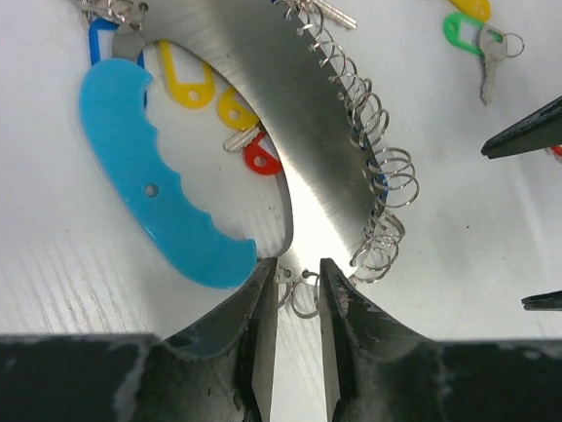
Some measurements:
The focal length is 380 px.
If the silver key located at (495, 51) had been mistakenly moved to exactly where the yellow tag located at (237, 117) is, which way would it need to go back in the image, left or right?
Right
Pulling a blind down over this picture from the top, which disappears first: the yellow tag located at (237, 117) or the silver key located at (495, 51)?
The silver key
